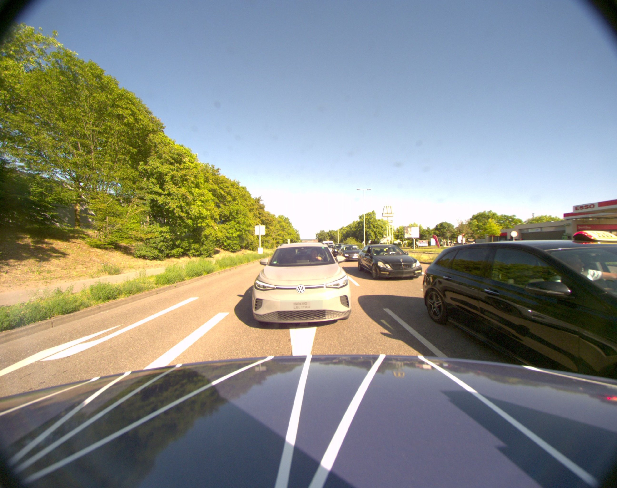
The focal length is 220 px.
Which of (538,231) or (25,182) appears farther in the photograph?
(538,231)

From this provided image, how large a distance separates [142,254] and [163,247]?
56.5 inches

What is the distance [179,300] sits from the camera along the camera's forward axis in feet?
23.7

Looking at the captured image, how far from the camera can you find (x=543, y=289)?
9.92 feet

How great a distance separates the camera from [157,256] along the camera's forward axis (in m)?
14.7

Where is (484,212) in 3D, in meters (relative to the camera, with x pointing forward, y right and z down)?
(63.47, 51.14, -9.95)

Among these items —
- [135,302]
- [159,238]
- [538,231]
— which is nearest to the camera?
[135,302]

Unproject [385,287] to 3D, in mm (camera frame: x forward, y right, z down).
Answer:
(8119, 2857, 1538)

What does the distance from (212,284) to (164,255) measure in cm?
787

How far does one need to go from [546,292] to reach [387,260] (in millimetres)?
6304

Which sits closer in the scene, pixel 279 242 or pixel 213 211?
pixel 213 211

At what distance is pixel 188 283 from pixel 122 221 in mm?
9103

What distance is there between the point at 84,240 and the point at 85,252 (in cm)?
226

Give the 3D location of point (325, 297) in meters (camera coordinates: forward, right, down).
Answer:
(3.62, 0.27, 0.85)

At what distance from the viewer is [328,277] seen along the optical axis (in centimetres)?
420

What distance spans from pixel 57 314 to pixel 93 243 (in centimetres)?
1082

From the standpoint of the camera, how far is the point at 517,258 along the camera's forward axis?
8.81 ft

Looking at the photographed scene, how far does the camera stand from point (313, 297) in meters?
3.60

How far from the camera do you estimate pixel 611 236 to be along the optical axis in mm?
35373

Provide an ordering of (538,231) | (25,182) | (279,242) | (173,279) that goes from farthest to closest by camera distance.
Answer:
(279,242)
(538,231)
(25,182)
(173,279)

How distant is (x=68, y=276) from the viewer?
9.26 meters

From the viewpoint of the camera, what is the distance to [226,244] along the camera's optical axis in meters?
28.5

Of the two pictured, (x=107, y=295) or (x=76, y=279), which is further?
(x=76, y=279)
